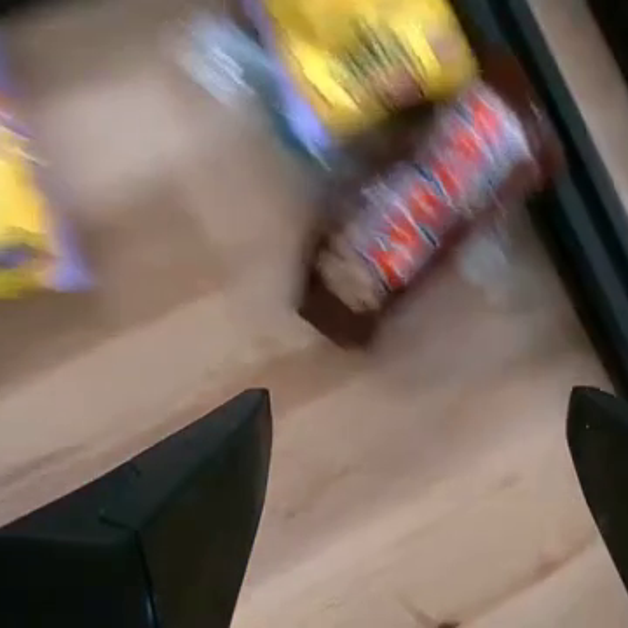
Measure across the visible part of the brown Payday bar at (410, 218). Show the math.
Actual size ≈ 9.3 cm
Opposite edges: (307, 319), (534, 100)
Size in pixels = √((534 − 307)² + (319 − 100)²) = 315 px
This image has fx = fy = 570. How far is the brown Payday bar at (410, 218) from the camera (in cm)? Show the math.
Depth = focal length × actual size / size in pixels = 570 × 9.3 / 315 = 16.8 cm
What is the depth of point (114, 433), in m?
0.167
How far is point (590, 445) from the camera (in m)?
0.096
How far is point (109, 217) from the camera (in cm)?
16.8
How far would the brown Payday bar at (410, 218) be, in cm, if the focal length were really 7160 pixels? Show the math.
Depth = focal length × actual size / size in pixels = 7160 × 9.3 / 315 = 211.4 cm
